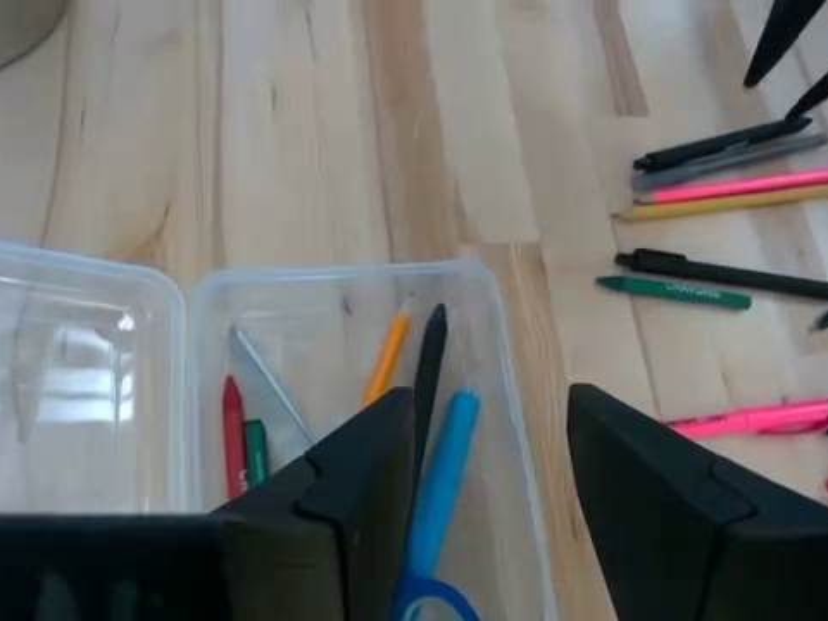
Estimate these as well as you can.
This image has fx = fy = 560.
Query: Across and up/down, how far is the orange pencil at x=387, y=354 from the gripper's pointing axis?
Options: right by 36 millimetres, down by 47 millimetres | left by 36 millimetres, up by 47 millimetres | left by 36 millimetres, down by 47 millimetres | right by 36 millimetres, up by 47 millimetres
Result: left by 36 millimetres, down by 47 millimetres
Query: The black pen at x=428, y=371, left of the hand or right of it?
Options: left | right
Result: left
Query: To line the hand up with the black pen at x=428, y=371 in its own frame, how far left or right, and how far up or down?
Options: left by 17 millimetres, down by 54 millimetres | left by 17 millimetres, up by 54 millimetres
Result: left by 17 millimetres, down by 54 millimetres
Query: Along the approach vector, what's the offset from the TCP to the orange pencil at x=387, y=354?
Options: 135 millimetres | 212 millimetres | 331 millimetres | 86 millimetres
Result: 135 millimetres
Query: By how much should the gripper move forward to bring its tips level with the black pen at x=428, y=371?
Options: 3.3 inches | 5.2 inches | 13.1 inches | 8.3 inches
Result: 5.2 inches
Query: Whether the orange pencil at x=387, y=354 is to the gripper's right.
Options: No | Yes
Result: No
